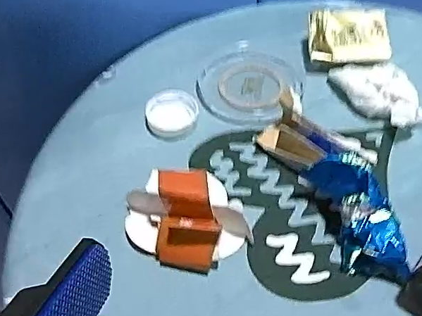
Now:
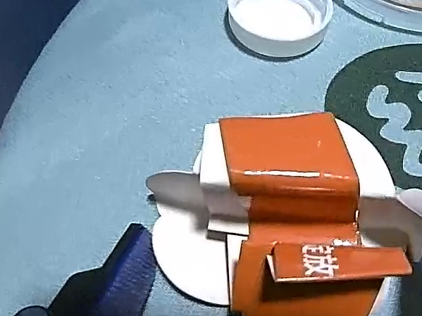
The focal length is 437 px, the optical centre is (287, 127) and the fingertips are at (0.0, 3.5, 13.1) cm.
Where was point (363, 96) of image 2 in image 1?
[209, 157]
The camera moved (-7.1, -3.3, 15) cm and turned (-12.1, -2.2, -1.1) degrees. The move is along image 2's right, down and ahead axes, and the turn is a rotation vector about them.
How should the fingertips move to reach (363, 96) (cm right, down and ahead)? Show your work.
In image 1: (209, 157)
Lens distortion: small
Corrected for the turn = (209, 157) rotated by (12.1, 2.2, 1.1) degrees = (226, 63)
Parallax in x = 226 - 363 = -137 px
Pixels from centre = 226 - 287 = -61 px
Depth = (focal length * move right - pixels from centre * move ahead) / parallax = (437 * (-7.1) - (-61) * 15) / (-137) = (-3102.7 - (-915)) / (-137) = -2187.7 / (-137) = 16.0 cm
Right of the camera = (x - centre x) * depth / focal length = (363 - 287) * 16.0 / 437 = 2.8 cm
Down from the camera = (y - centre y) * depth / focal length = (96 - 127) * 16.0 / 437 = -1.1 cm
Offset = (right, down, depth) - fingertips = (2.8, -1.1, 16.0) - (0.0, 3.5, 13.1) = (2.8, -4.6, 2.9) cm
Between the fingers? no
